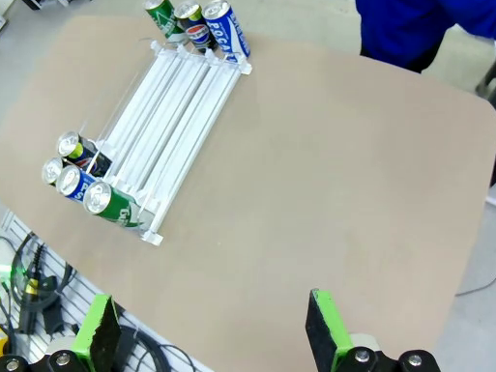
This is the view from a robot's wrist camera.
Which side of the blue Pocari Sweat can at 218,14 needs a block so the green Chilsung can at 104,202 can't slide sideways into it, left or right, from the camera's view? Left
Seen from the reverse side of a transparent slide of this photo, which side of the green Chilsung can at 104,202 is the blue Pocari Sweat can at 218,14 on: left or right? Left
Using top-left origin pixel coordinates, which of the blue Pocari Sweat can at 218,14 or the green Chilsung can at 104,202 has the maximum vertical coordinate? The green Chilsung can
